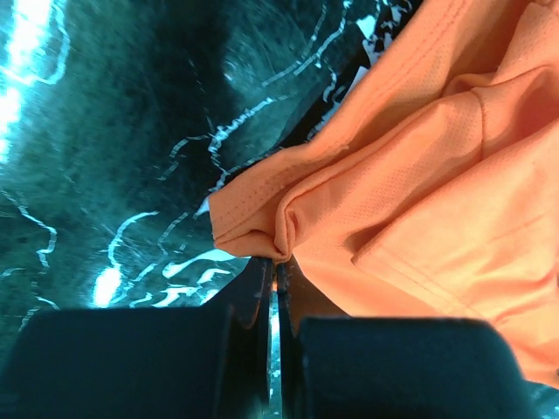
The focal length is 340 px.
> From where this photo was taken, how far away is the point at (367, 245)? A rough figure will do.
Looks like 151 mm.
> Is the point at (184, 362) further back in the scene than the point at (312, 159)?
Nope.
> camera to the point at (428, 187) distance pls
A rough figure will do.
It's roughly 140 mm from the lens.
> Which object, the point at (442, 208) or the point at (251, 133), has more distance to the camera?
The point at (442, 208) sits farther back.
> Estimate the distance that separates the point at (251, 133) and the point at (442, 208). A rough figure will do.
I'd say 88 mm.
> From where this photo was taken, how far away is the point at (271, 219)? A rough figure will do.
135 mm, roughly.
